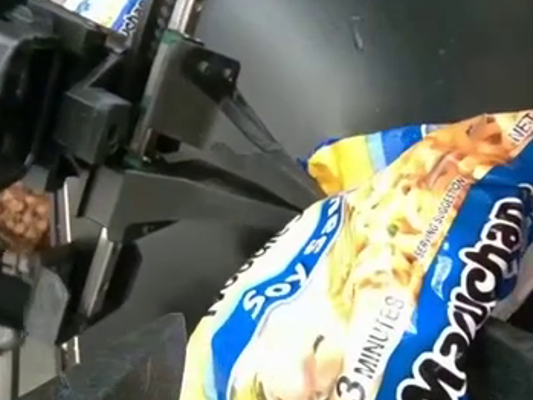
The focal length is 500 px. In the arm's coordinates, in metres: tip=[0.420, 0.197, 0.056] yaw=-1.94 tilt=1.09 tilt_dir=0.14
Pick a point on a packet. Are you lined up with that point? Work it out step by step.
Packet: pixel (413, 335)
Where the gripper would land if lowered vertically: (336, 339)
Error right in the image: about 0.020 m
Error up in the image: about -0.005 m
Image right, in the arm's axes = (cos(yaw), sin(yaw)) = (cos(-1.94), sin(-1.94)) = (-0.361, -0.933)
Image up, in the arm's axes = (-sin(yaw), cos(yaw)) = (0.933, -0.361)
Move = error right * image right + error up * image up = 0.020 * (-0.361, -0.933) + (-0.005) * (0.933, -0.361) = (-0.012, -0.017) m
New position = tip + move = (0.420, 0.197) + (-0.012, -0.017) = (0.408, 0.180) m
Length of the move = sqrt((-0.012)^2 + (-0.017)^2) = 0.021 m
Lined up (within 0.02 m)? 0.021 >= 0.02, so no
